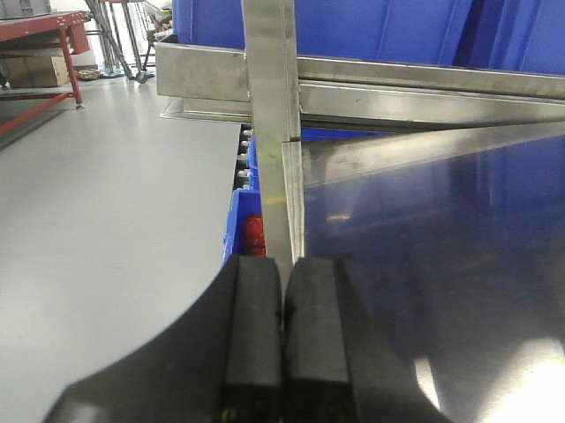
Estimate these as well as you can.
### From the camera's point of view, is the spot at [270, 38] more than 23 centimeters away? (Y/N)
Y.

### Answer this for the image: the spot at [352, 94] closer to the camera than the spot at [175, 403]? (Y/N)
N.

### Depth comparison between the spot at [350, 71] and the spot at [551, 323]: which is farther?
The spot at [350, 71].

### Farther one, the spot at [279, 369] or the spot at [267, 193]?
The spot at [267, 193].

